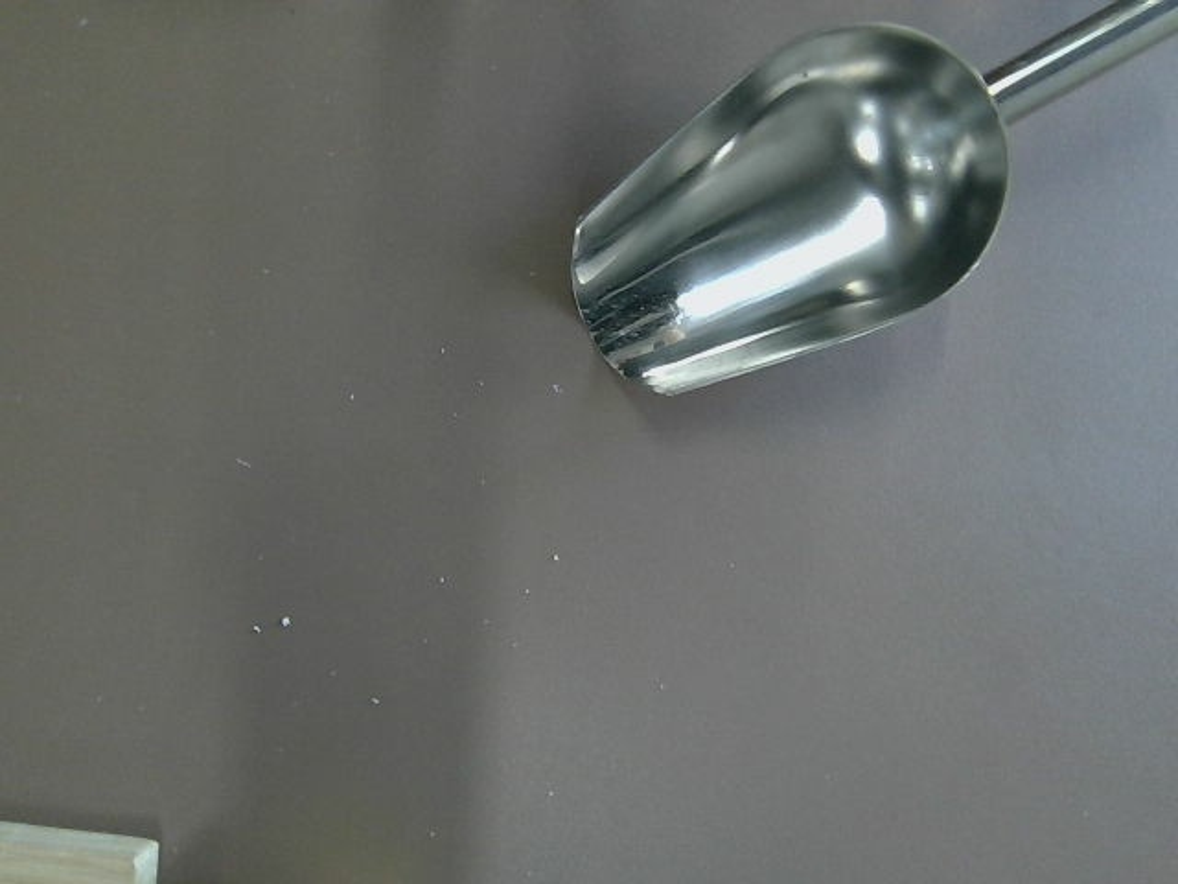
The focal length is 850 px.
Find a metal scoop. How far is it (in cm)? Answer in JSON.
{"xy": [801, 205], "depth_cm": 29.2}
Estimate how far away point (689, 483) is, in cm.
31.6
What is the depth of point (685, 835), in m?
0.314
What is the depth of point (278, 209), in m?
0.315
